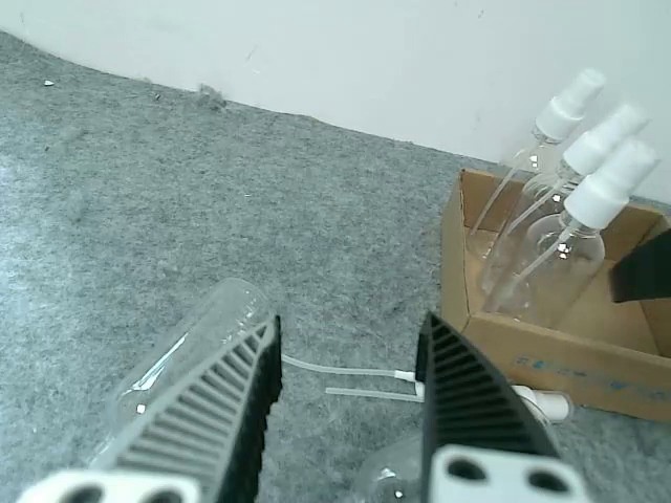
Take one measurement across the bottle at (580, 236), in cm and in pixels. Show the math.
Real span: about 3.5 cm
Endpoints: (546, 216), (604, 251)
Span in the image = sqrt((604 - 546)^2 + (251 - 216)^2) = 68 px
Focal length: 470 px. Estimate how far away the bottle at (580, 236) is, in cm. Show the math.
Distance from the camera = focal length * real span / span in the image = 470 * 3.5 / 68 = 24.2 cm
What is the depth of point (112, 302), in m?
0.299
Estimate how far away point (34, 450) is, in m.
0.230
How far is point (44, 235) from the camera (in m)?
0.334
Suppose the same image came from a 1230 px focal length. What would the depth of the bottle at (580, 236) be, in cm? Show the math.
Distance from the camera = focal length * real span / span in the image = 1230 * 3.5 / 68 = 63.3 cm
